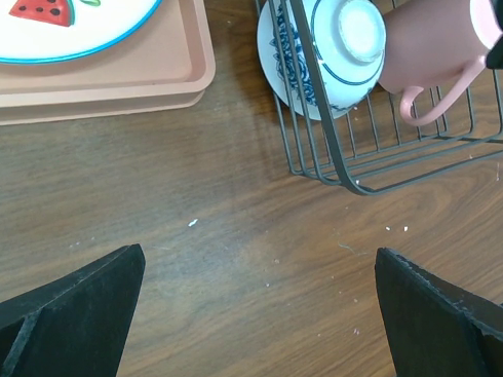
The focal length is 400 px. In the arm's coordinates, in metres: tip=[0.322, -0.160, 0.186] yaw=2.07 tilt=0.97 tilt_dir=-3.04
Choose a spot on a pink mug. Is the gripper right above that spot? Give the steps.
Pink mug: pixel (442, 33)
Spot straight below the gripper: (153, 225)
Offset right in the picture ~ 0.201 m
Offset up in the picture ~ 0.151 m
Picture right, in the arm's axes = (cos(yaw), sin(yaw)) = (cos(2.07), sin(2.07)) = (-0.479, 0.878)
Picture up, in the arm's axes = (-sin(yaw), cos(yaw)) = (-0.878, -0.479)
Move = offset right * picture right + offset up * picture up = 0.201 * (-0.479, 0.878) + 0.151 * (-0.878, -0.479) = (-0.229, 0.104) m
New position = tip + move = (0.322, -0.160) + (-0.229, 0.104) = (0.093, -0.056) m
Length of the move = sqrt((-0.229)**2 + 0.104**2) = 0.252 m
Lined up (within 0.02 m)? 0.252 >= 0.02, so no
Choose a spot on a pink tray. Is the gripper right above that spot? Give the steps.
Pink tray: pixel (162, 67)
Spot straight below the gripper: (153, 225)
Offset right in the picture ~ 0.001 m
Offset up in the picture ~ 0.113 m
Picture right, in the arm's axes = (cos(yaw), sin(yaw)) = (cos(2.07), sin(2.07)) = (-0.479, 0.878)
Picture up, in the arm's axes = (-sin(yaw), cos(yaw)) = (-0.878, -0.479)
Move = offset right * picture right + offset up * picture up = 0.001 * (-0.479, 0.878) + 0.113 * (-0.878, -0.479) = (-0.100, -0.053) m
New position = tip + move = (0.322, -0.160) + (-0.100, -0.053) = (0.222, -0.213) m
Length of the move = sqrt((-0.100)**2 + (-0.053)**2) = 0.113 m
Lined up (within 0.02 m)? 0.113 >= 0.02, so no
